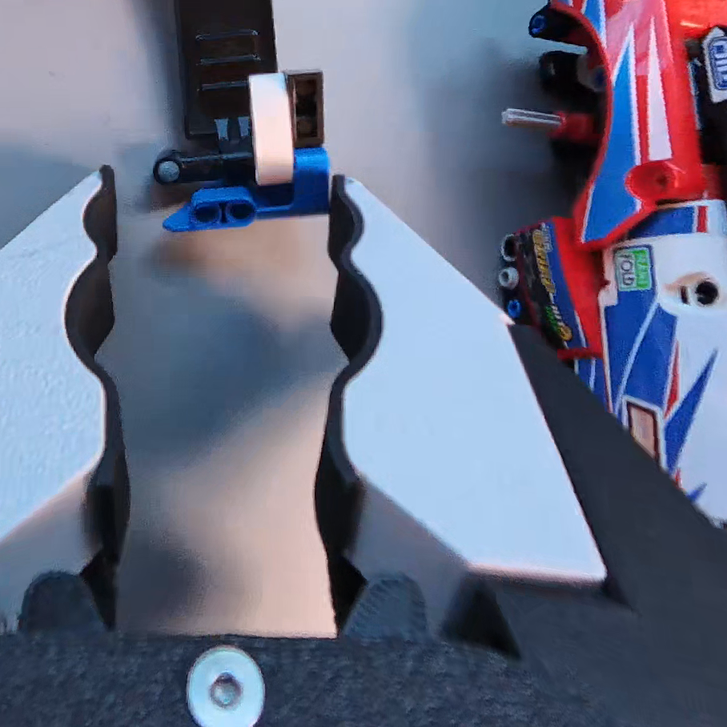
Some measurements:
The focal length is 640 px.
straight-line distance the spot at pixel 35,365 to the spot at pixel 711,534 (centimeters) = 8
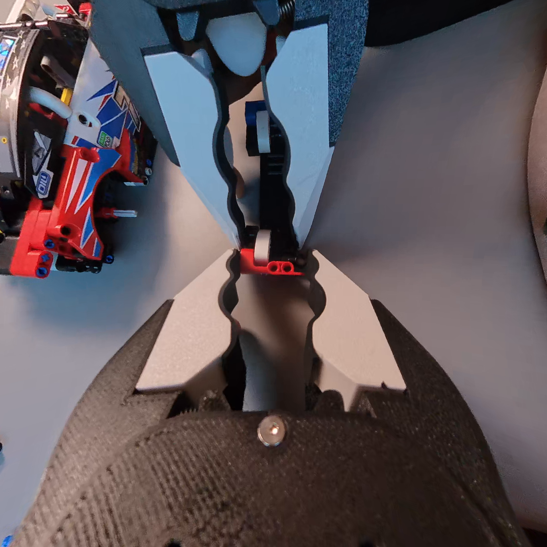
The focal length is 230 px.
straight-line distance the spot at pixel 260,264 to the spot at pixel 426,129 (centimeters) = 15
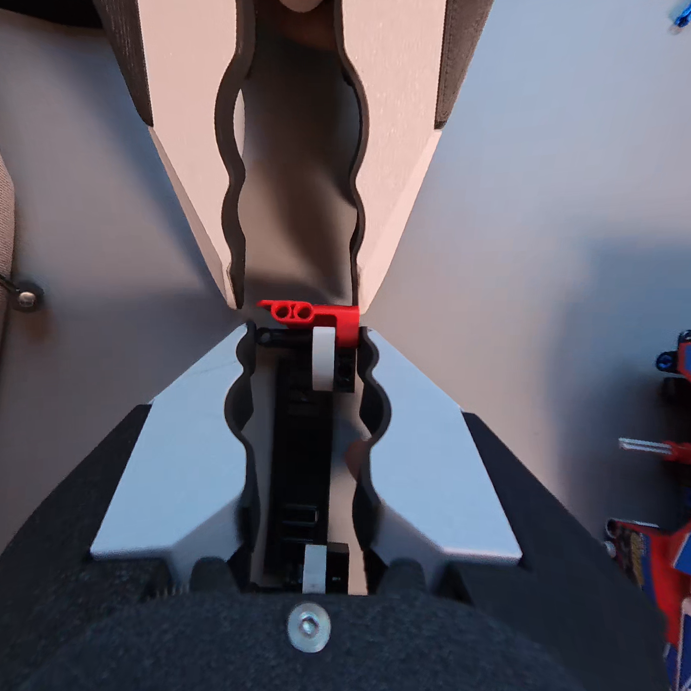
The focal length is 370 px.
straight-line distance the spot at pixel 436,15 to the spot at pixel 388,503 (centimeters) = 11
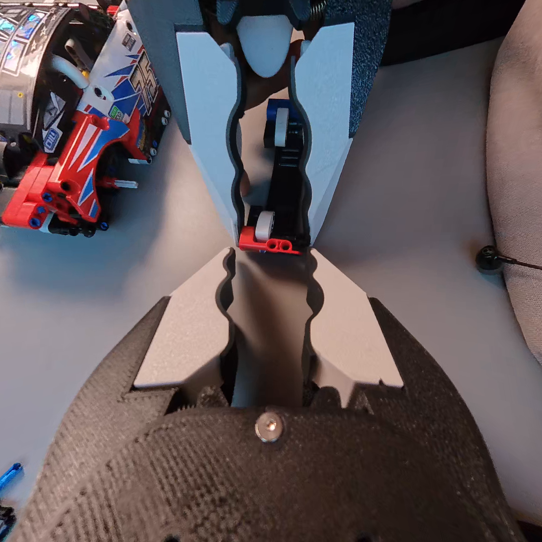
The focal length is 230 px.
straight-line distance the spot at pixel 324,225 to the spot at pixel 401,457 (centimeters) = 14
